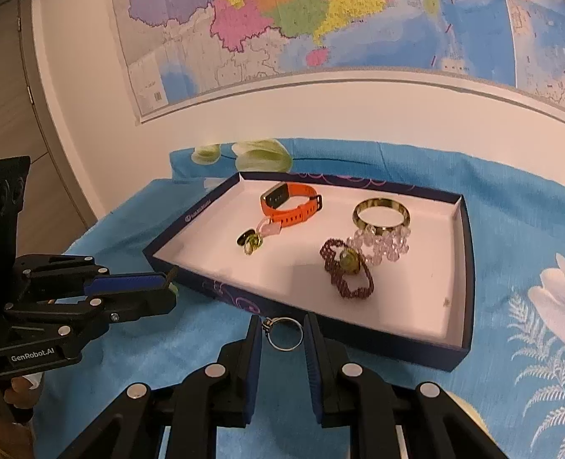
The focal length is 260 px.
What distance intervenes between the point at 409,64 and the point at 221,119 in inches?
13.56

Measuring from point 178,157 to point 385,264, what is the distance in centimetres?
51.0

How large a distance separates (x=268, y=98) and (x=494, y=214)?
1.212 ft

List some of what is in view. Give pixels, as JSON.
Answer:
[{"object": "thin silver ring", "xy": [285, 334]}]

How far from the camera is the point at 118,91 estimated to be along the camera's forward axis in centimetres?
54.5

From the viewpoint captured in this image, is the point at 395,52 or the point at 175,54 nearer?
the point at 395,52

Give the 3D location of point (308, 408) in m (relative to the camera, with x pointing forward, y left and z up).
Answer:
(0.125, -0.016, -0.106)

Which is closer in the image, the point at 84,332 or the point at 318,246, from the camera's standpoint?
the point at 84,332

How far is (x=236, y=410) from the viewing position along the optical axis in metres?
0.060

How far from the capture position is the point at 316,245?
0.247 m

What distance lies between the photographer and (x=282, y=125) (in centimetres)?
40.5

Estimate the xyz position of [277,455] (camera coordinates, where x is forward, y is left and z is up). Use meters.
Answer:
(0.103, 0.003, -0.127)

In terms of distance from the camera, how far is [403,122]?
0.305 meters

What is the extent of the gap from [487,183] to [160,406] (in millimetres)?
386

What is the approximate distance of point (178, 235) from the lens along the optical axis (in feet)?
0.926

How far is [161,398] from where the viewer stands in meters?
0.064

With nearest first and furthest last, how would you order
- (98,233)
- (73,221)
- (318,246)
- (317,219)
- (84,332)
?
(84,332) < (318,246) < (317,219) < (98,233) < (73,221)

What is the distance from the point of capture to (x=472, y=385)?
106 millimetres
